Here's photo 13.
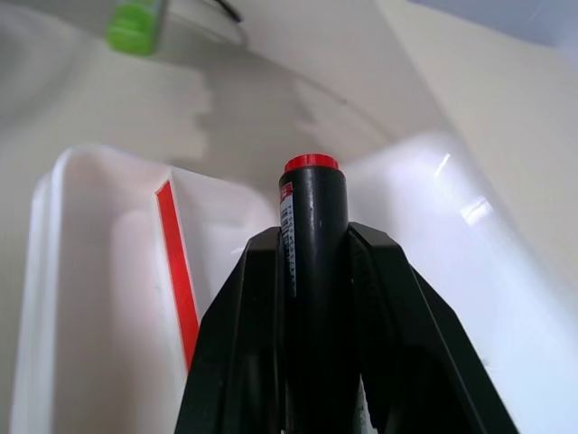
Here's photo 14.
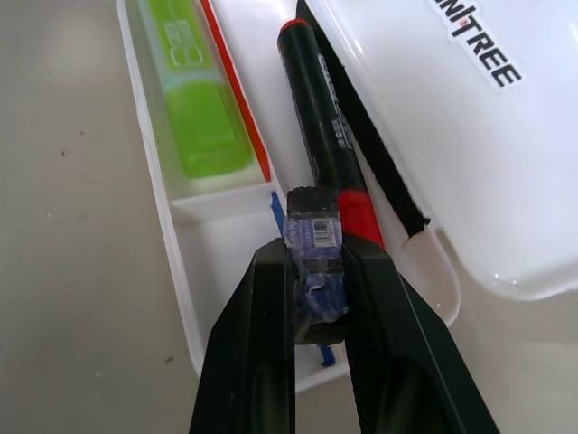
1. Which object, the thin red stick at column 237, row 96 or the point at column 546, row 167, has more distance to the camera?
thin red stick at column 237, row 96
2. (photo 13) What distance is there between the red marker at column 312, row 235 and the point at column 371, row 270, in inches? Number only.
0.8
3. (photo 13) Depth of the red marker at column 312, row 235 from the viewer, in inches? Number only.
3.5
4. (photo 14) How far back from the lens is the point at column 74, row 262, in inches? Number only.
4.8
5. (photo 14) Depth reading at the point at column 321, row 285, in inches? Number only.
3.1
